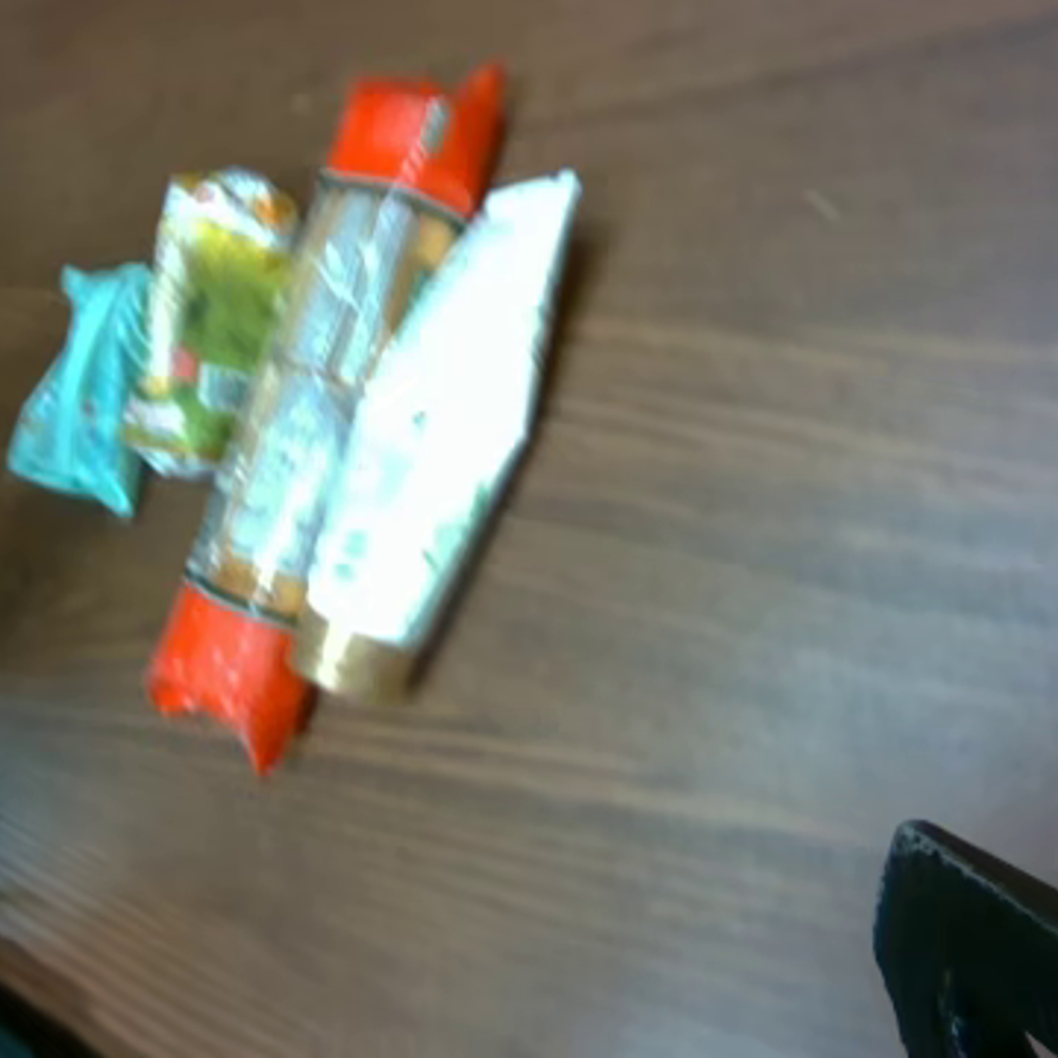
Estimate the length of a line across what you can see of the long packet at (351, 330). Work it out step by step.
Real size ≈ 27.6 cm
Endpoints: (217, 719), (436, 86)
Size in pixels = sqrt((436 - 217)^2 + (719 - 86)^2) = 670 px
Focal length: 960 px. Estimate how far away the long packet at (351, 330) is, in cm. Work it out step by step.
Depth = focal length * real size / size in pixels = 960 * 27.6 / 670 = 39.5 cm
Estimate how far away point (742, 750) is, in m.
0.326
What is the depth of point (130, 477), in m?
0.479
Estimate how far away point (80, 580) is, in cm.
50.8
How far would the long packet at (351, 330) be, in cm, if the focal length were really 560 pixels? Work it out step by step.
Depth = focal length * real size / size in pixels = 560 * 27.6 / 670 = 23.1 cm
